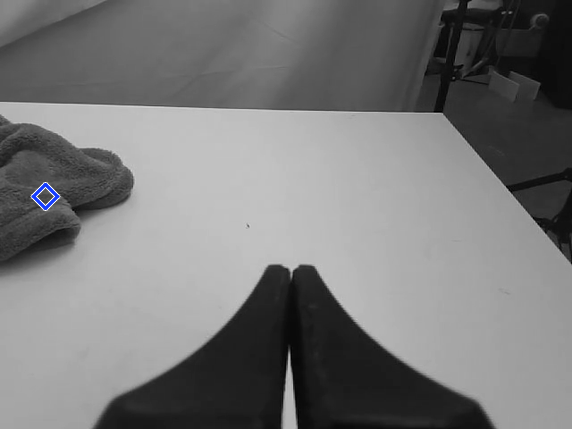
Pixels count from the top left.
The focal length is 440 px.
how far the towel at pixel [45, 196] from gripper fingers 31.6 centimeters
